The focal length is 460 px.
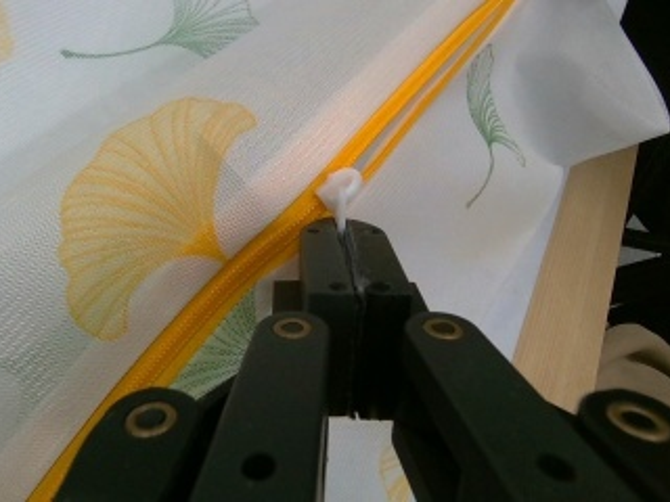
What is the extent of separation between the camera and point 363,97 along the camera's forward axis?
0.162 metres

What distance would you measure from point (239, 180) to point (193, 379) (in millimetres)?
57

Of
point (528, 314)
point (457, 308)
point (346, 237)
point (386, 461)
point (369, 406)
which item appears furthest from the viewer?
point (528, 314)

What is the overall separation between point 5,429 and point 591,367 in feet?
0.831

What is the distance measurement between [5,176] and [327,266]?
9.1cm

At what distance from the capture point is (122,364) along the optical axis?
10.3 cm

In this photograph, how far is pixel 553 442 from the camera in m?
0.053

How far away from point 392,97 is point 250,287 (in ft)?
0.304

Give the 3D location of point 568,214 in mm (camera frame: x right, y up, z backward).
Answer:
(131, 21, -270)

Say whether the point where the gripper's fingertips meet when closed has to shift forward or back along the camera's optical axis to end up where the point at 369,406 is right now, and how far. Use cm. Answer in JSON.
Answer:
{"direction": "back", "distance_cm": 2.4}

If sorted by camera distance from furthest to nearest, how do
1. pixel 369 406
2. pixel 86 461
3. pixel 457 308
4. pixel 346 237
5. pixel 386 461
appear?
1. pixel 457 308
2. pixel 386 461
3. pixel 346 237
4. pixel 369 406
5. pixel 86 461

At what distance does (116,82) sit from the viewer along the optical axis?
13.6 cm

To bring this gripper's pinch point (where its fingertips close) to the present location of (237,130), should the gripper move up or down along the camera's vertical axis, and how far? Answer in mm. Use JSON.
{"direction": "up", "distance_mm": 40}

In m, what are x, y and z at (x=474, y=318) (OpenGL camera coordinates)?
(0.055, -0.027, -0.189)

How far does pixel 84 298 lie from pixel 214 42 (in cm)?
10.1

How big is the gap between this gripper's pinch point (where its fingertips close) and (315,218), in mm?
24

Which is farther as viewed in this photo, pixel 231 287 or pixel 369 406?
pixel 231 287

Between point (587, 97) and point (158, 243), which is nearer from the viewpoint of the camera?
point (158, 243)

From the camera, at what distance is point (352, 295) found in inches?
3.26

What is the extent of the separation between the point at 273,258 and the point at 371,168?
0.198 ft

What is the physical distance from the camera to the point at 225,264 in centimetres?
12.1

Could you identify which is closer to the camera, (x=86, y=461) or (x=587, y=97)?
(x=86, y=461)

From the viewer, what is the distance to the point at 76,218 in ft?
0.375

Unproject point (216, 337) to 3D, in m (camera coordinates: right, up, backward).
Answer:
(-0.031, -0.022, -0.115)

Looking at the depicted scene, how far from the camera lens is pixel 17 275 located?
0.105 m

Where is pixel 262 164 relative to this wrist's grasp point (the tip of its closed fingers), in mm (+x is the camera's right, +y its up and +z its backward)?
(-21, 28, -21)

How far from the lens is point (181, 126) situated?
0.135 m
